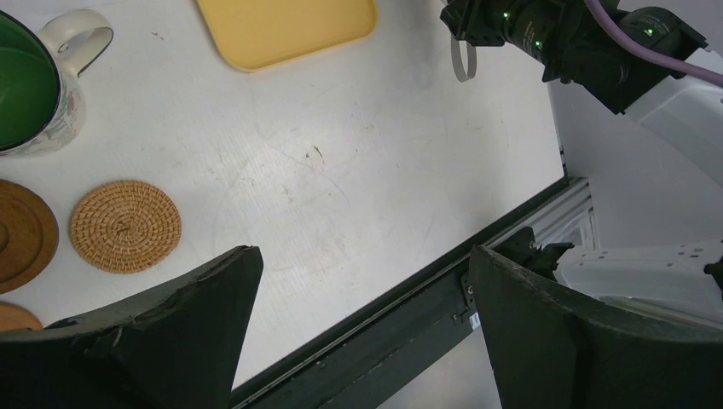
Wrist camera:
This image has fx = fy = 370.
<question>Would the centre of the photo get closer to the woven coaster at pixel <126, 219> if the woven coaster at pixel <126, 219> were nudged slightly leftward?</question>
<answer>no</answer>
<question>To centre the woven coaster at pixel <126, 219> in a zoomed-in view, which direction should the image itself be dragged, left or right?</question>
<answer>right</answer>
